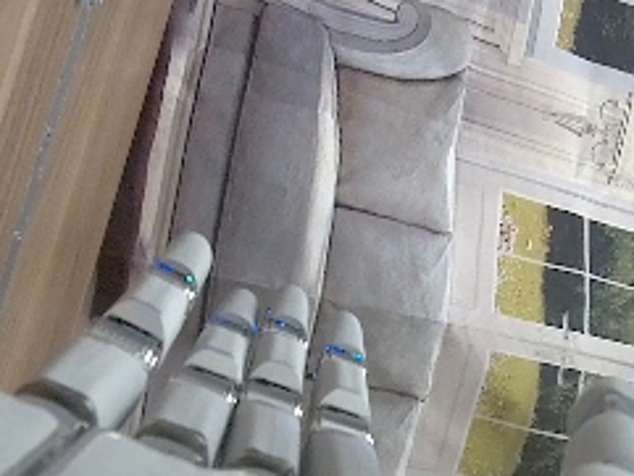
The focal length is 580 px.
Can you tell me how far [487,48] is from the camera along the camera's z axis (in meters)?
0.764

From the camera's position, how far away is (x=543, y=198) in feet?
2.461

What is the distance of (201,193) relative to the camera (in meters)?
0.653

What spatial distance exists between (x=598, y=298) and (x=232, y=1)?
54.8cm

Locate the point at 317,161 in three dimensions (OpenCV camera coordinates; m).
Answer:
(0.002, -0.075, 0.679)

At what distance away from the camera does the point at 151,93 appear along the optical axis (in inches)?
26.29

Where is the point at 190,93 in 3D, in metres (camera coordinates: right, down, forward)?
(-0.136, -0.141, 0.676)

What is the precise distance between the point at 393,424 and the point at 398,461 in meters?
0.044

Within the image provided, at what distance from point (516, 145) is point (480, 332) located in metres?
0.239

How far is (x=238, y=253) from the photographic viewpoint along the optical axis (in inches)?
25.40

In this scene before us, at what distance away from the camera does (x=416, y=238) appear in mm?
682

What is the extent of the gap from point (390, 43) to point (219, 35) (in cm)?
20.3

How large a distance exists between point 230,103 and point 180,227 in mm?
141

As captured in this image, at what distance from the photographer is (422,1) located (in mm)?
756

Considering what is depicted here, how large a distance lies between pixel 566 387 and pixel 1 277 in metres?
0.601

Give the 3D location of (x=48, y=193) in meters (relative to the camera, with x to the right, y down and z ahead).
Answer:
(-0.183, -0.025, 0.419)

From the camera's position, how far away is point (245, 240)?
64.8 centimetres

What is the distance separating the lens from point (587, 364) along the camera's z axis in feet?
2.258
